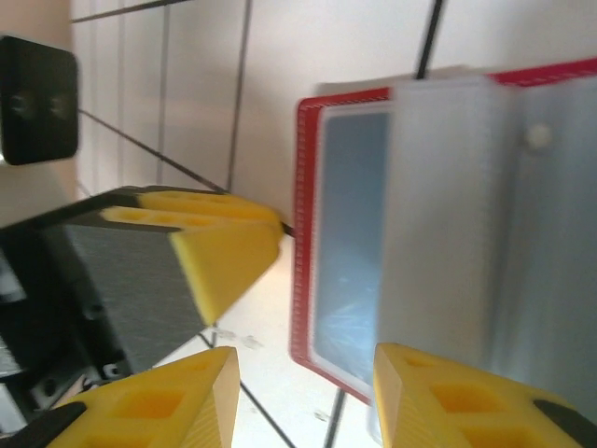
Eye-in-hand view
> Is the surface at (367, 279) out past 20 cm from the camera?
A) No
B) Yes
A)
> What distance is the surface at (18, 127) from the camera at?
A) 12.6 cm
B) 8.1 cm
A)
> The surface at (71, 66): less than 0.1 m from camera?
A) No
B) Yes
A)
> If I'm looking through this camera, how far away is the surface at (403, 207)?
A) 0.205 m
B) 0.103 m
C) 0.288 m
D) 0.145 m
B)
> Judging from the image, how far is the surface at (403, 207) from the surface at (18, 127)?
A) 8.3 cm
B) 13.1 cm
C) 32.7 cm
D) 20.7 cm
B)
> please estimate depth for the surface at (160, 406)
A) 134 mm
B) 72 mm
B)
